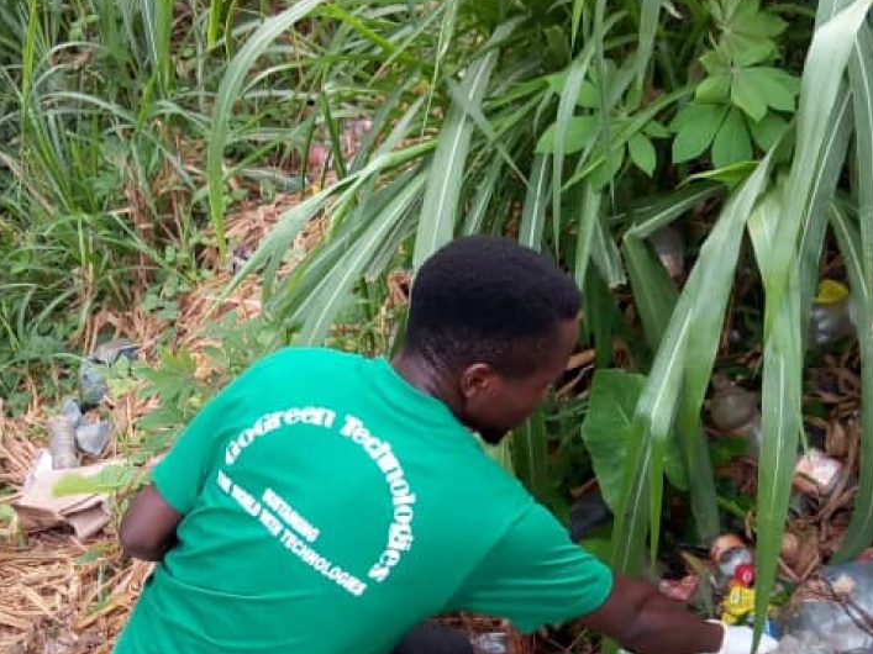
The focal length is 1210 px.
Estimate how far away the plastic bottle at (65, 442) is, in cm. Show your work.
Opposite edges: (56, 414), (66, 469)
Physical size ≈ 13.3 cm
Size in the image = √((66 − 56)² + (469 − 414)²) = 56 px
Distance from the camera = focal length × physical size ÷ size in the image = 1210 × 13.3 ÷ 56 = 287.4 cm
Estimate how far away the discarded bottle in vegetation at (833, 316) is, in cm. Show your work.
Opposite edges: (831, 278), (830, 344)
Physical size ≈ 11.4 cm
Size in the image = √((831 − 830)² + (344 − 278)²) = 66 px
Distance from the camera = focal length × physical size ÷ size in the image = 1210 × 11.4 ÷ 66 = 209.0 cm
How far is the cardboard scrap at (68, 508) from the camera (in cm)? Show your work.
Opposite edges: (13, 503), (110, 503)
Physical size ≈ 21.4 cm
Size in the image = 110 − 13 = 97 px
Distance from the camera = focal length × physical size ÷ size in the image = 1210 × 21.4 ÷ 97 = 266.9 cm
